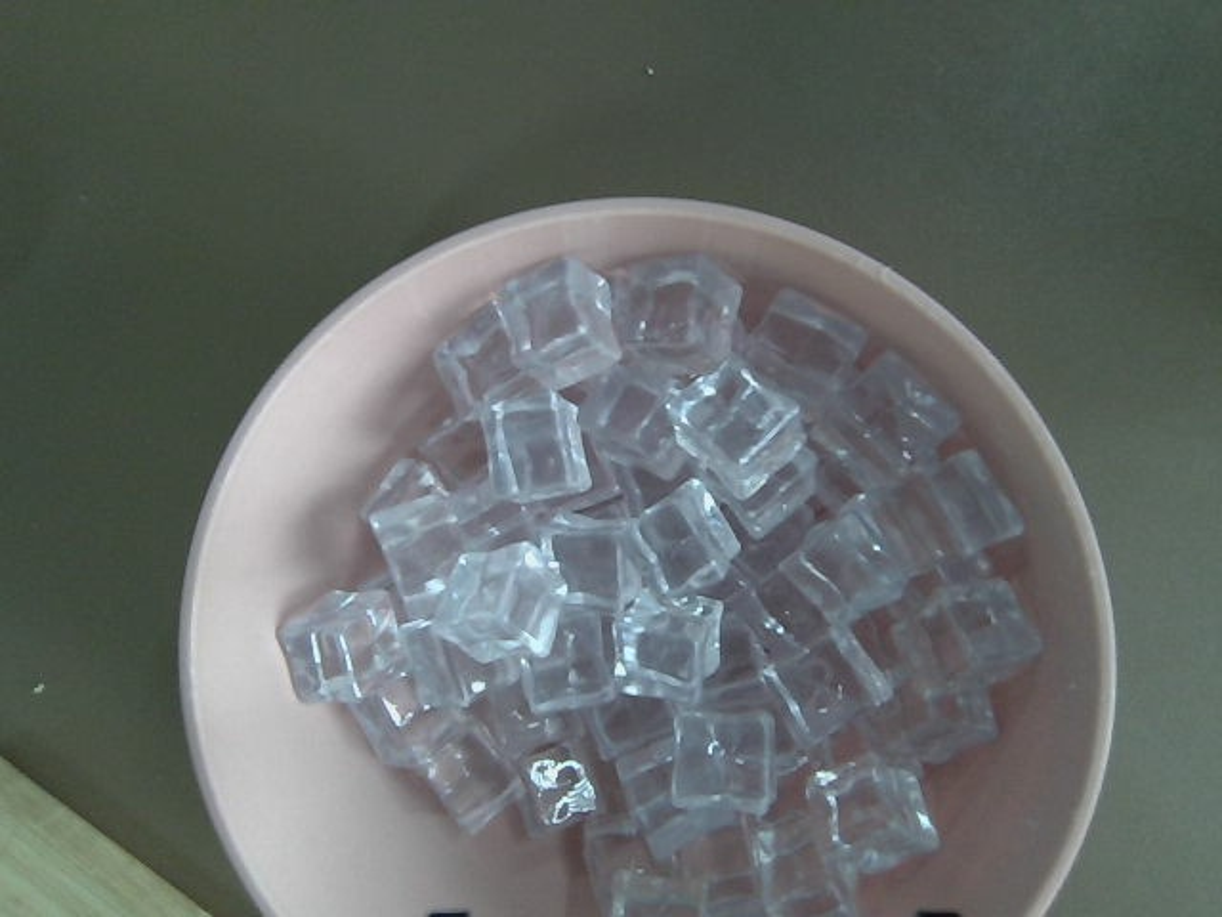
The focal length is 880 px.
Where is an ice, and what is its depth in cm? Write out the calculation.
Location: (736, 425)
Endpoints: (694, 381), (780, 467)
Span in pixels = √((780 - 694)² + (467 - 381)²) = 122 px
Actual span ≈ 2.9 cm
Distance from the camera = focal length · actual span / span in pixels = 880 · 2.9 / 122 = 20.9 cm
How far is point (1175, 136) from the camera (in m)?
0.27
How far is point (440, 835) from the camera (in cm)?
24.5
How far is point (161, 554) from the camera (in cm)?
29.8
